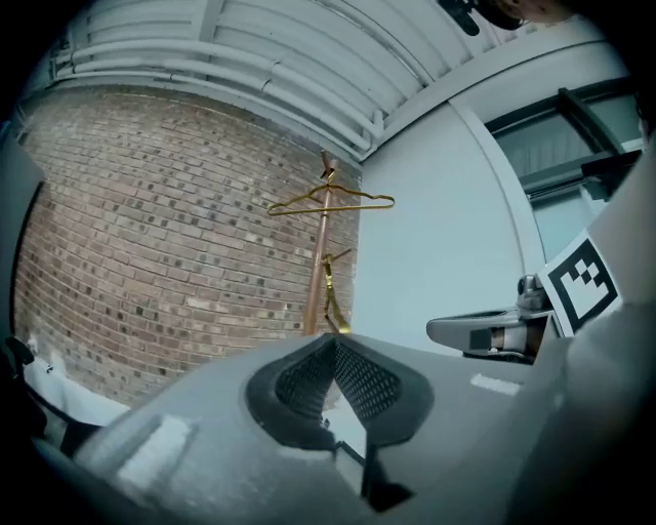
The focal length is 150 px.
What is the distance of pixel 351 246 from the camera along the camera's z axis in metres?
1.192

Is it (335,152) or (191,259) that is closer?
(191,259)

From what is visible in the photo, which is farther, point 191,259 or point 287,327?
point 287,327

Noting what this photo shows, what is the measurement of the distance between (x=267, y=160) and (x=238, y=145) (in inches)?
8.89

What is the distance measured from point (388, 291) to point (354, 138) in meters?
1.188

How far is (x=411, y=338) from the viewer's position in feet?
2.280

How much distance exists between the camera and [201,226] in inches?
25.79

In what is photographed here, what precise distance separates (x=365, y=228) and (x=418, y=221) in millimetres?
447

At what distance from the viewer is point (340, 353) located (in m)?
0.094

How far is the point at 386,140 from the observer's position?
1.238 metres

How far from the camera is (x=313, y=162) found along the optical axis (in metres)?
1.119

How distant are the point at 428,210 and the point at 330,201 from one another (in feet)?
2.181

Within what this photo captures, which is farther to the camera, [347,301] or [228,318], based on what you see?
[347,301]

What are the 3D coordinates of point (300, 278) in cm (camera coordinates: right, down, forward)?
(-17.9, 11.6, 92.6)

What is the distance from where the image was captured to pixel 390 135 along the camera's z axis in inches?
44.15

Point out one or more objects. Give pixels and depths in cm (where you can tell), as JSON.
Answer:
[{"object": "pole", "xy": [319, 268], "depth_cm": 40.6}, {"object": "top hanger", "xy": [333, 202]}]

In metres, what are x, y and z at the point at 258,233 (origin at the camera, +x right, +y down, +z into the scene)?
(-0.405, -0.148, 0.825)

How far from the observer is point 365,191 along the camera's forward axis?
132.5cm
